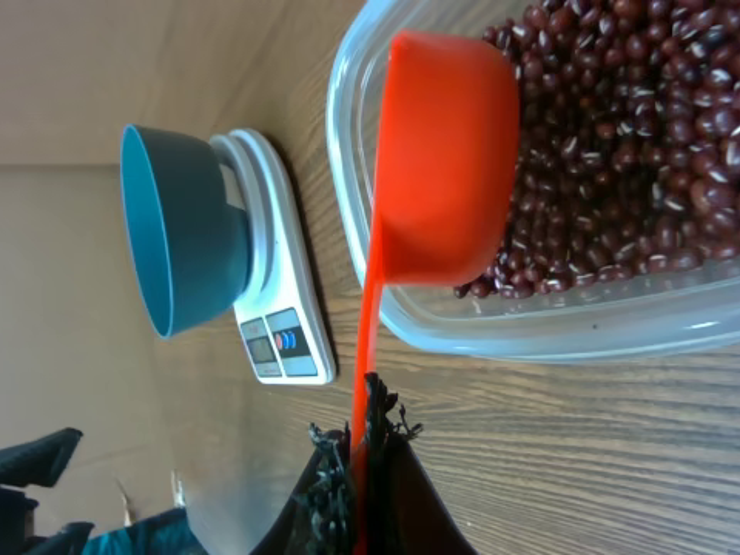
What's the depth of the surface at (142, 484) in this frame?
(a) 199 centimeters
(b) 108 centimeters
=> b
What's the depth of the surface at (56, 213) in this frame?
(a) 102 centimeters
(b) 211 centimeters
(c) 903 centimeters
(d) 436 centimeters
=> a
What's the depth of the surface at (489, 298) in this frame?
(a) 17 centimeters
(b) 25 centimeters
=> a
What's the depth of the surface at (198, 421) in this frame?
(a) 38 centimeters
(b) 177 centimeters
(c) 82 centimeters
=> c
